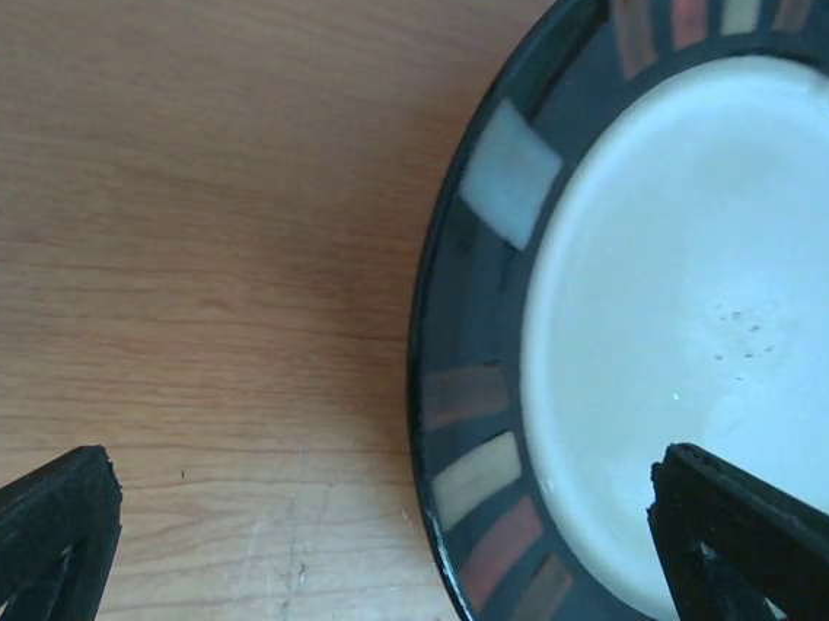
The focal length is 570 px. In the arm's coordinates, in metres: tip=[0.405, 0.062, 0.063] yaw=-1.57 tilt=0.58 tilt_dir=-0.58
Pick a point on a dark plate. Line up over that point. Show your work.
Dark plate: pixel (668, 8)
Spot straight below the gripper: (310, 418)
Gap right in the picture ≈ 0.074 m
Gap up in the picture ≈ 0.098 m
Picture right, in the arm's axes = (cos(yaw), sin(yaw)) = (cos(-1.57), sin(-1.57)) = (0.001, -1.000)
Picture up, in the arm's axes = (-sin(yaw), cos(yaw)) = (1.000, 0.001)
Move = gap right × picture right + gap up × picture up = 0.074 × (0.001, -1.000) + 0.098 × (1.000, 0.001) = (0.098, -0.074) m
Goal = tip + move = (0.405, 0.062) + (0.098, -0.074) = (0.503, -0.012) m
Length of the move = √(0.098² + (-0.074)²) = 0.123 m
Lined up to begin with (within 0.02 m)? 0.123 ≥ 0.02, so no
